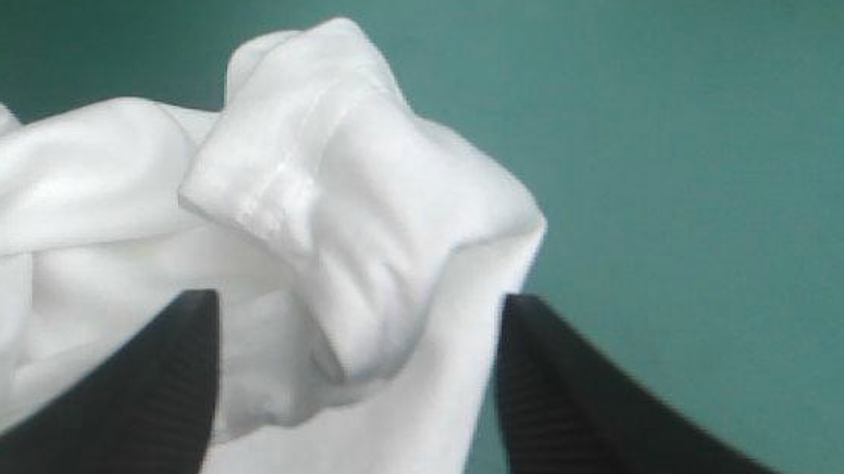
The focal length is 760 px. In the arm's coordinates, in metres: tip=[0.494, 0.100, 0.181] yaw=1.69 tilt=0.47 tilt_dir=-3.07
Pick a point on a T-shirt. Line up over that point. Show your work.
T-shirt: pixel (323, 212)
Where the gripper would land: (357, 338)
Error right in the image ~ -0.006 m
Error up in the image ~ 0.022 m
Image right, in the arm's axes = (cos(yaw), sin(yaw)) = (cos(1.69), sin(1.69)) = (-0.119, 0.993)
Image up, in the arm's axes = (-sin(yaw), cos(yaw)) = (-0.993, -0.119)
Move = error right * image right + error up * image up = -0.006 * (-0.119, 0.993) + 0.022 * (-0.993, -0.119) = (-0.021, -0.009) m
Target = tip + move = (0.494, 0.100) + (-0.021, -0.009) = (0.473, 0.091) m
Length of the move = sqrt((-0.021)**2 + (-0.009)**2) = 0.023 m
Lined up before the move (within 0.02 m)? 0.023 >= 0.02, so no
